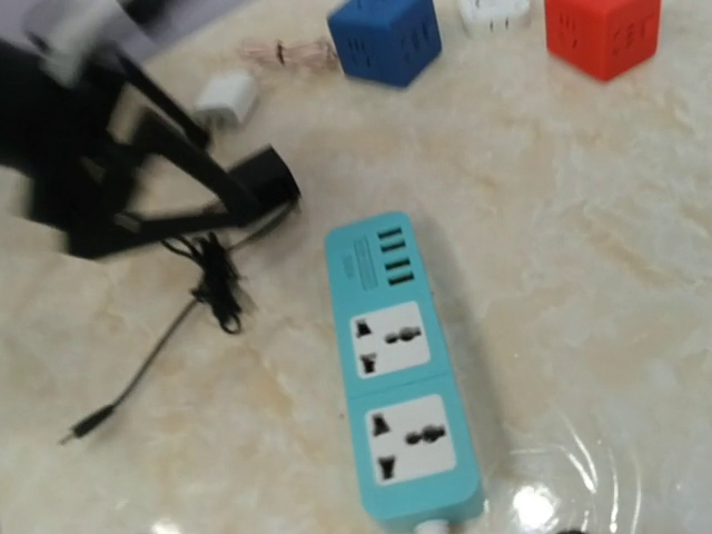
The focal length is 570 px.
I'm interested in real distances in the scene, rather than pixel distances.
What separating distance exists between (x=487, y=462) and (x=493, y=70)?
29.1 centimetres

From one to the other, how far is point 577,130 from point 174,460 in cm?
31.4

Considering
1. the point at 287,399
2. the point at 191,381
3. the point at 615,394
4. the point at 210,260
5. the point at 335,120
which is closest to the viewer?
the point at 615,394

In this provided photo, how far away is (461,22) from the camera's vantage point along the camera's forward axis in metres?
0.460

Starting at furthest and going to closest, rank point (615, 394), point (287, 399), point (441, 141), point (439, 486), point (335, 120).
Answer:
1. point (335, 120)
2. point (441, 141)
3. point (287, 399)
4. point (615, 394)
5. point (439, 486)

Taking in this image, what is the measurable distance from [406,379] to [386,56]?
25.6 centimetres

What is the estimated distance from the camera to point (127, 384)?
32.2 centimetres

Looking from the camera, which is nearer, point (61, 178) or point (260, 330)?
point (61, 178)

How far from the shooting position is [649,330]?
0.843 ft

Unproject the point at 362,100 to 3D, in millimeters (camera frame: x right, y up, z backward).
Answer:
(9, 128, -426)

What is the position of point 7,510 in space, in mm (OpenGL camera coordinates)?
(-203, -143, -289)

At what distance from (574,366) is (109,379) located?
264 millimetres

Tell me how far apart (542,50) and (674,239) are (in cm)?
20.0

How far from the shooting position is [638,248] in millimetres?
286

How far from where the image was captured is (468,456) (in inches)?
8.53

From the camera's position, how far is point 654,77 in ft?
1.184

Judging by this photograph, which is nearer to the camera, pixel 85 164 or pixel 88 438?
pixel 85 164

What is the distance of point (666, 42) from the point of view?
0.380 m

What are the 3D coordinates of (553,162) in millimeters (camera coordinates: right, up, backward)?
(126, 65, -337)

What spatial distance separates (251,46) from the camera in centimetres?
52.3

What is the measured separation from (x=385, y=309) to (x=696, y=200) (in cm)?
19.1

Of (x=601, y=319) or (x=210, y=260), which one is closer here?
(x=601, y=319)

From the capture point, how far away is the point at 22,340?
36.9cm
